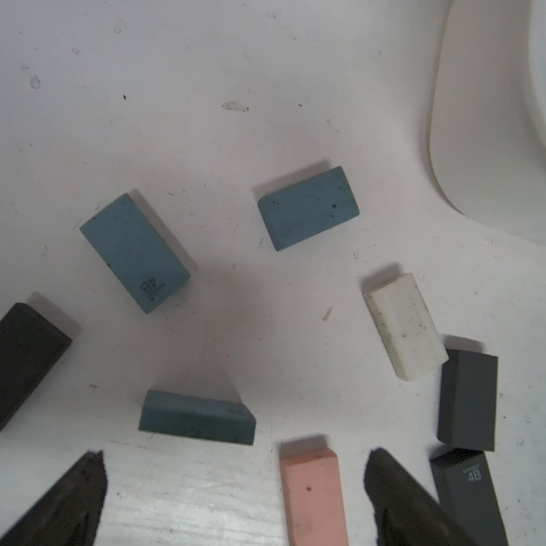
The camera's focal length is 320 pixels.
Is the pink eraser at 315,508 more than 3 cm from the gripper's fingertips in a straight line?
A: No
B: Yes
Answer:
B
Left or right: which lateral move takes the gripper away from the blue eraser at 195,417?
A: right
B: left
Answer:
A
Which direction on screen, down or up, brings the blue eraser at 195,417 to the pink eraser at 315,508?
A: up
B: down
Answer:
B
